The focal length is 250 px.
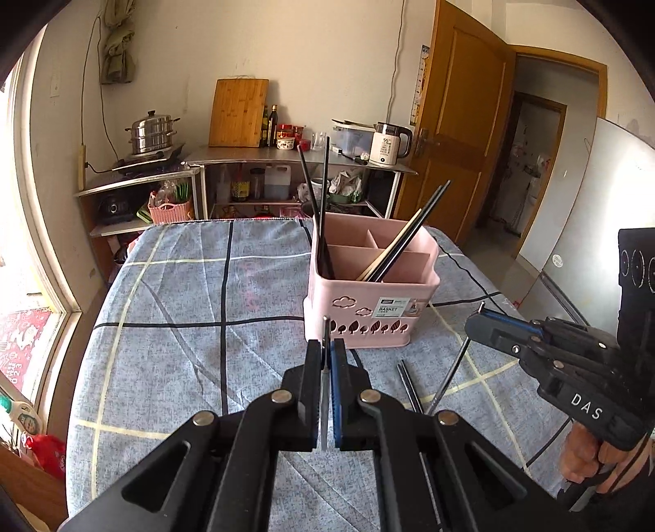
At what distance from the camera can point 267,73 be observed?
1.069 metres

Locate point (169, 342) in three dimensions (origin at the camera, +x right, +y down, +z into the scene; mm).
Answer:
(-197, 78, 272)

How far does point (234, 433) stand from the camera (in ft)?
0.215

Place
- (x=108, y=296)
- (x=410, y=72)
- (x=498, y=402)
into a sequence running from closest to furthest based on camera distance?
1. (x=498, y=402)
2. (x=108, y=296)
3. (x=410, y=72)

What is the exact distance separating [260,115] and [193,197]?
623mm

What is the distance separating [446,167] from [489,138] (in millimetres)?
467

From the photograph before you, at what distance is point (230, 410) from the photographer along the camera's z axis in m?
0.224

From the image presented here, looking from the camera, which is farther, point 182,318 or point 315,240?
point 182,318

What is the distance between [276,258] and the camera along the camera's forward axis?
17.45 inches

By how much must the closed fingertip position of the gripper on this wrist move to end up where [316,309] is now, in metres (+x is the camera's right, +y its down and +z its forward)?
(-0.008, -0.003, 0.151)

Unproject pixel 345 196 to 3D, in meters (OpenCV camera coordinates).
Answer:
(0.139, -0.542, 1.534)

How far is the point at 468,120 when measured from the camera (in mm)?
1160

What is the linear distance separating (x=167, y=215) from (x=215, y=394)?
1092 mm

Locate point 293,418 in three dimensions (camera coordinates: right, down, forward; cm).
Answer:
(-1.0, 4.5, 7.4)

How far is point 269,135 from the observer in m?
1.276

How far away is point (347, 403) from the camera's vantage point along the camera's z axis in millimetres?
76

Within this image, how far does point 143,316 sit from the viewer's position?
0.291 meters

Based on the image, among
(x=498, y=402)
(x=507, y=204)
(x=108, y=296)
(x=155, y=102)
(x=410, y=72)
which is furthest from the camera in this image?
(x=507, y=204)

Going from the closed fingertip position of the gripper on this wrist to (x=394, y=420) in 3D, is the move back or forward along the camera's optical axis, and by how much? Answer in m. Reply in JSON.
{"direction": "back", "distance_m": 0.065}

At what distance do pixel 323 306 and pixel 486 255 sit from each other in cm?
263.9

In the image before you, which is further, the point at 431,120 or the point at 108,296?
the point at 431,120

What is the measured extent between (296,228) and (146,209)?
0.989 m

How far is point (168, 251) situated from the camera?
418 millimetres

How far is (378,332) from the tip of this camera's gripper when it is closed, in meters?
0.195

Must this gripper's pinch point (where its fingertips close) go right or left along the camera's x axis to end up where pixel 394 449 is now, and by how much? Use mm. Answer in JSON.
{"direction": "right", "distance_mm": 19}

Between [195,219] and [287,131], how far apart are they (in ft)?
2.390

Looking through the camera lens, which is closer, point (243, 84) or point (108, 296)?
point (108, 296)
